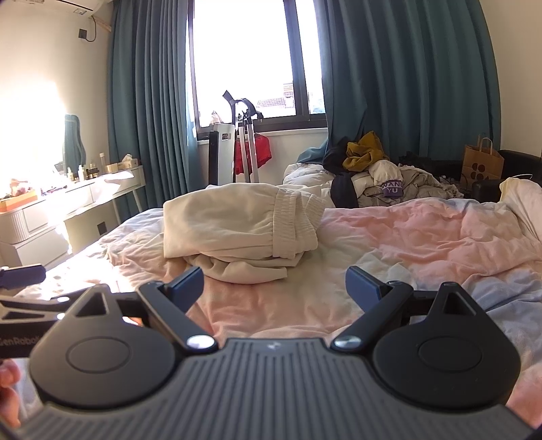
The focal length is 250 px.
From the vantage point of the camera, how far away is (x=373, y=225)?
567 millimetres

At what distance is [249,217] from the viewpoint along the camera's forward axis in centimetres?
47.5

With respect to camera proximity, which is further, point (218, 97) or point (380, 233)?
point (218, 97)

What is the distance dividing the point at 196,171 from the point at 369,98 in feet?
4.255

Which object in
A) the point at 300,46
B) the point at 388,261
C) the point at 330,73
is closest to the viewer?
the point at 388,261

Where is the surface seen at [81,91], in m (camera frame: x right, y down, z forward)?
(-1.493, -0.898, 1.364)

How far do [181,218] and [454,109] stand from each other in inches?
70.95

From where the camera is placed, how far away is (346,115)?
1431 mm

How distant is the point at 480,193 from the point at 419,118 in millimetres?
774

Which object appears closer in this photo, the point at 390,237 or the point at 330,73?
the point at 390,237

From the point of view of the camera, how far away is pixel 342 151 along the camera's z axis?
4.394 ft

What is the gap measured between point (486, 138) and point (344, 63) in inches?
41.33

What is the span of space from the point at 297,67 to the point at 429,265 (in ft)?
5.448

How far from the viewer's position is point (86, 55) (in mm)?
1303

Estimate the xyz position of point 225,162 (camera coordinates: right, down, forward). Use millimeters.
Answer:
(-233, -215, 1154)

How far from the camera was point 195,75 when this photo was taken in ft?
5.647

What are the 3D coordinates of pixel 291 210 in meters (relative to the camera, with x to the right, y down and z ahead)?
(0.031, 0.004, 0.467)

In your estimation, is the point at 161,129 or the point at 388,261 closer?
the point at 388,261

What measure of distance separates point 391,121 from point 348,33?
64.3 cm

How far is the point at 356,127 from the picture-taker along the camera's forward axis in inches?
57.05

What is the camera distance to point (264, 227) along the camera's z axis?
1.468ft

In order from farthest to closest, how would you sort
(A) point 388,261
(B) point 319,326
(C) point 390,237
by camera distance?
(C) point 390,237 > (A) point 388,261 > (B) point 319,326

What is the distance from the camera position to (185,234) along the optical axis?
45.6 centimetres
